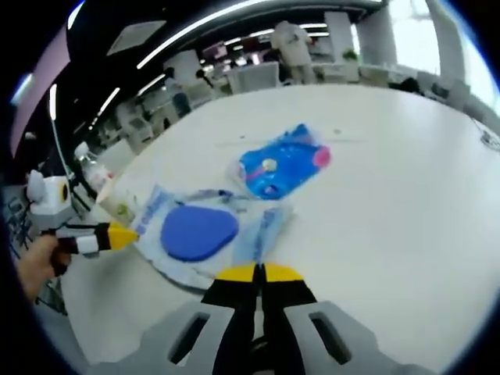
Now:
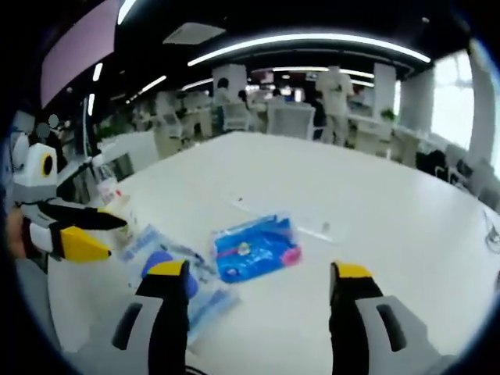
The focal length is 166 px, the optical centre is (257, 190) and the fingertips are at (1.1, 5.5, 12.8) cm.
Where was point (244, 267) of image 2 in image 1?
[280, 180]
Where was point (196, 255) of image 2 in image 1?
[220, 192]
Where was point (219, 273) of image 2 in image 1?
[255, 195]
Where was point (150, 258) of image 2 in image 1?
[167, 220]
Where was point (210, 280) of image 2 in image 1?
[249, 206]
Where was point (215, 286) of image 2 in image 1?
[258, 210]
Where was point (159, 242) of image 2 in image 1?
[173, 199]
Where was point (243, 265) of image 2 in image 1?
[278, 178]
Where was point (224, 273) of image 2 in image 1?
[261, 193]
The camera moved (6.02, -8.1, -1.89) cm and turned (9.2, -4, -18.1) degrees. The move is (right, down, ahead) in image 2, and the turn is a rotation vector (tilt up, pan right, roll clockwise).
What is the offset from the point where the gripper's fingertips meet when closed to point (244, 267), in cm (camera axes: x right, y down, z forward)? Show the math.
Match in image 1: (280, 180)
Lens distortion: too large to triangulate
Depth by eye ≈ 22.6 cm
Right of the camera ≈ -1.9 cm
Down from the camera ≈ 11.4 cm
From the fingertips = (right, down, depth) - fingertips = (-1.9, 11.4, 22.6) - (1.1, 5.5, 12.8) = (-3.0, 5.9, 9.8) cm
Is that point where the fingertips would close? no
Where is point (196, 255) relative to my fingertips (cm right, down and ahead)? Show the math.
Match in image 1: (220, 192)
Lens distortion: too large to triangulate
Depth by eye ≈ 24.2 cm
Right of the camera ≈ -10.0 cm
Down from the camera ≈ 10.5 cm
From the fingertips = (right, down, depth) - fingertips = (-10.0, 10.5, 24.2) - (1.1, 5.5, 12.8) = (-11.1, 5.0, 11.4) cm
Is that point where the fingertips would close? no
